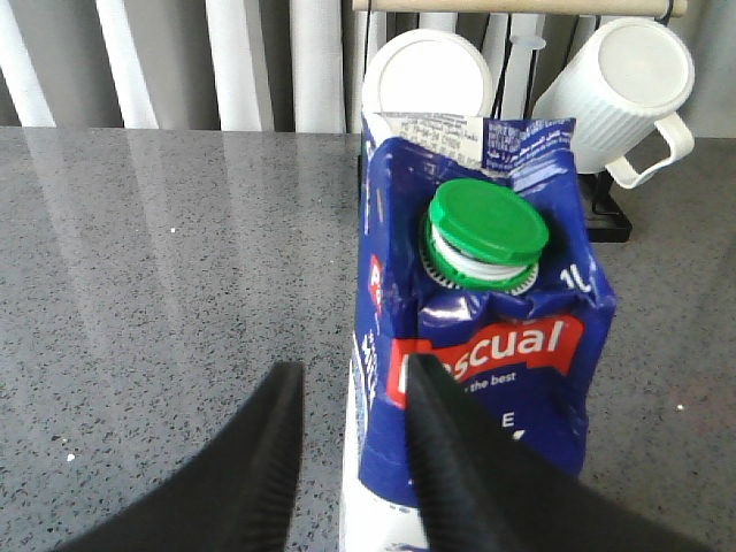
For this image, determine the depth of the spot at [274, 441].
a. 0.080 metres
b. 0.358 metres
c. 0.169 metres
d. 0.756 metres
a
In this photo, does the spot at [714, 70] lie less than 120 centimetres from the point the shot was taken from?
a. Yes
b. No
a
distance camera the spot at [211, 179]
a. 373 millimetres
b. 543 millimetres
b
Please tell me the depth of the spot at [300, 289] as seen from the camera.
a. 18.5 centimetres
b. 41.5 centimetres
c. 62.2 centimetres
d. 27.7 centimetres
b
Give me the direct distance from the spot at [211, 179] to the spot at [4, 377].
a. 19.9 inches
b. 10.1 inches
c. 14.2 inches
b
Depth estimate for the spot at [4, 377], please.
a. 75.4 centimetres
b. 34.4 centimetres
b
